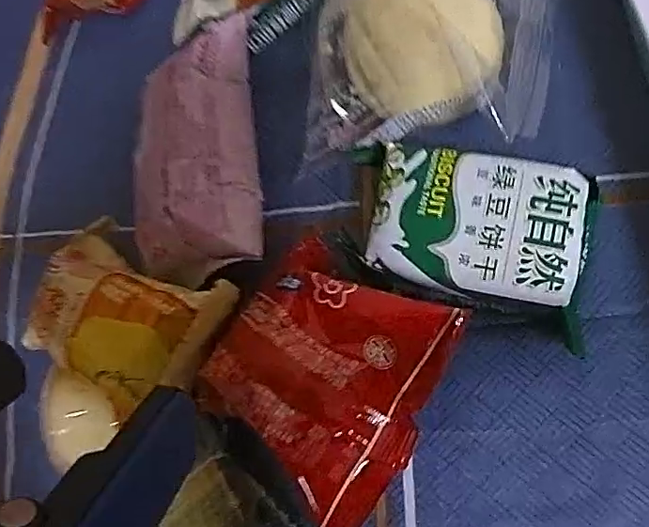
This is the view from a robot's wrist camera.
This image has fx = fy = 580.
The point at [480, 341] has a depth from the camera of 17.3 centimeters.
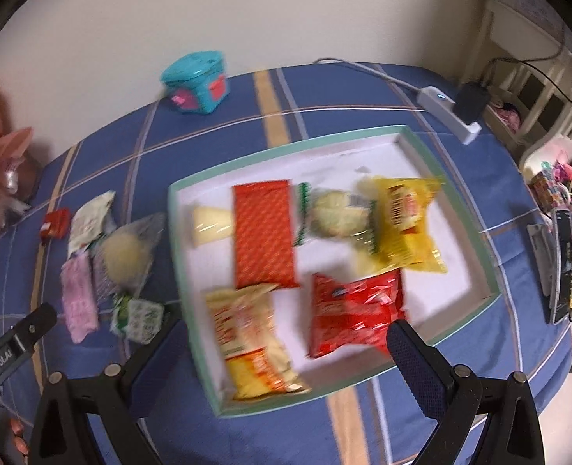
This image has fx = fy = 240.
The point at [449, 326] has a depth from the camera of 17.7 centimeters.
